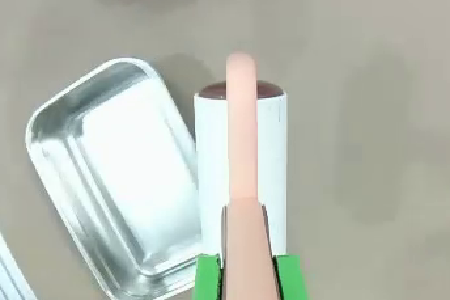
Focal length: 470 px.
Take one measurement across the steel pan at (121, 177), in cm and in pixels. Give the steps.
Physical span ≈ 18.6 cm
Edge pixels: (76, 81), (185, 289)
Span in pixels = √((185 - 76)² + (289 - 81)²) = 235 px
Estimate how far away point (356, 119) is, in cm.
38.5
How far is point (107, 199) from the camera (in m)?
0.417
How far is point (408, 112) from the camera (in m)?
0.379
